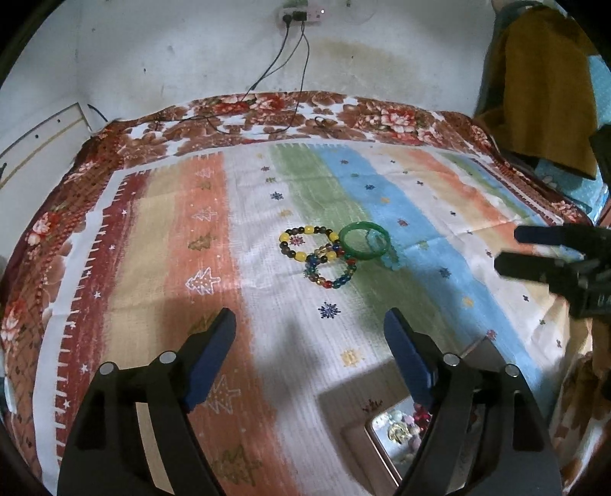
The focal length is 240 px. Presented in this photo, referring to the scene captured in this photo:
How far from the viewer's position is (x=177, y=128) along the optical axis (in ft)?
1.965

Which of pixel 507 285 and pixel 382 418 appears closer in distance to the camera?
pixel 382 418

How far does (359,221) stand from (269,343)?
23.2 cm

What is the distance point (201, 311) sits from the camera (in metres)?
0.231

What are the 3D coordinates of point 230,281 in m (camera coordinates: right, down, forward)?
(-0.092, 0.034, 0.265)

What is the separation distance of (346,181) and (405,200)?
0.126m

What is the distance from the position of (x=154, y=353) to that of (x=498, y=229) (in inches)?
25.86

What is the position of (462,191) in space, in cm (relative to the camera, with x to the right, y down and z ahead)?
(40.7, -16.0, 51.2)

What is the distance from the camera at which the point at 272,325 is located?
0.756ft

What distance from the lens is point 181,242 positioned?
0.300 metres

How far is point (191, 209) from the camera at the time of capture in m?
0.354

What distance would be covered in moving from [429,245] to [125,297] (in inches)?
17.59

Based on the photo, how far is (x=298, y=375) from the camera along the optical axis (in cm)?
19.4

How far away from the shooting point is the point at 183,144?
0.548 m

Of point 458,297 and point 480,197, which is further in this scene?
point 480,197

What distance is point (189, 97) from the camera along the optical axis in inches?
28.18

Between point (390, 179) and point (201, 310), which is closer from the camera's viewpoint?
point (201, 310)

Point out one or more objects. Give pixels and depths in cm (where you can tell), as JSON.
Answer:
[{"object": "striped cloth", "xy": [160, 244], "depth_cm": 29.3}, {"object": "multicolour bead bracelet", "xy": [330, 272]}, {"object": "yellow-and-dark bead bracelet", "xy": [307, 242]}, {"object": "green bangle", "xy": [365, 241]}, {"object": "metal tray", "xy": [376, 450]}, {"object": "small turquoise bead bracelet", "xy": [390, 260]}]
